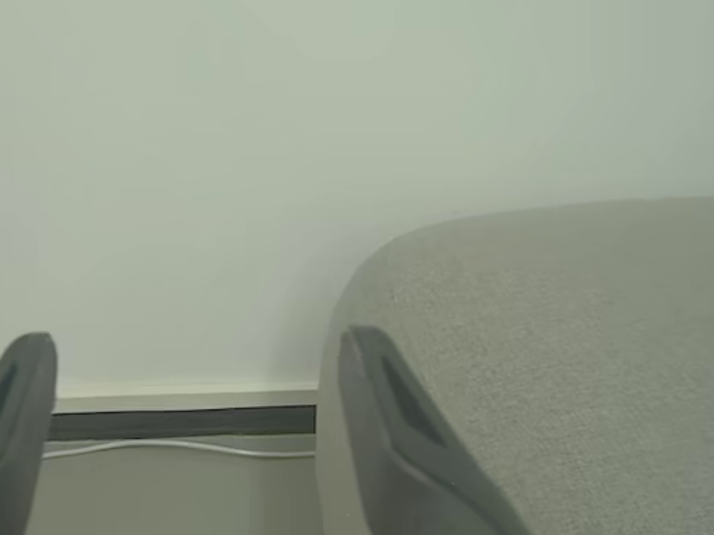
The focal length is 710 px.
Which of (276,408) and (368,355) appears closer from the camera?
(368,355)

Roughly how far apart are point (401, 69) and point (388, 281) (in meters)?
0.21

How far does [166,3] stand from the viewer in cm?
55.4

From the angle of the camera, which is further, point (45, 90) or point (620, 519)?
point (45, 90)

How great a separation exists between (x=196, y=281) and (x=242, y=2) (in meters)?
0.27

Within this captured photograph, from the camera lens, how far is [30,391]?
8.7 cm

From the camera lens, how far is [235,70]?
23.31 inches

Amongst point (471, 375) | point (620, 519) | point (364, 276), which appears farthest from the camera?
point (364, 276)

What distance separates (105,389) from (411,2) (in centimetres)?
49.8

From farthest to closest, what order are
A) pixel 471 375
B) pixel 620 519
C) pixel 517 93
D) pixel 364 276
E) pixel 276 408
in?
pixel 276 408 → pixel 517 93 → pixel 364 276 → pixel 471 375 → pixel 620 519

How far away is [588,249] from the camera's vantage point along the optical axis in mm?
474

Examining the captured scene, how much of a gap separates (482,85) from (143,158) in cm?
29.6

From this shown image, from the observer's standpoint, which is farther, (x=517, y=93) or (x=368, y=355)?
(x=517, y=93)

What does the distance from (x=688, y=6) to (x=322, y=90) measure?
0.29m

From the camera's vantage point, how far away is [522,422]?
13.81 inches

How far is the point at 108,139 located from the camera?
602 millimetres

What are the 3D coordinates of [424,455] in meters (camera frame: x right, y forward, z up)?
(0.007, 0.088, -0.022)

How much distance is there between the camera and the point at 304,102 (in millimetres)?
617

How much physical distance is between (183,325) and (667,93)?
0.48 metres

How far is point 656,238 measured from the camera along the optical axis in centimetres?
48.5

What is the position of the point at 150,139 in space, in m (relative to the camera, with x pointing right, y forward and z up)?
(-0.181, 0.610, 0.114)

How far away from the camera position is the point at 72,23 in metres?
0.55

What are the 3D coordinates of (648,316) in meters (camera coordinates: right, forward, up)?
(0.144, 0.404, -0.026)
